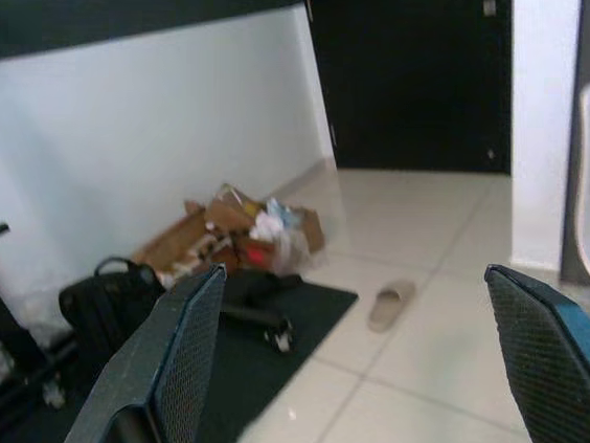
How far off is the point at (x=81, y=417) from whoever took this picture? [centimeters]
6.7

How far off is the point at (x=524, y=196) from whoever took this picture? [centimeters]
107.8

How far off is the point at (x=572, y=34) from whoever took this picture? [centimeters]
87.7

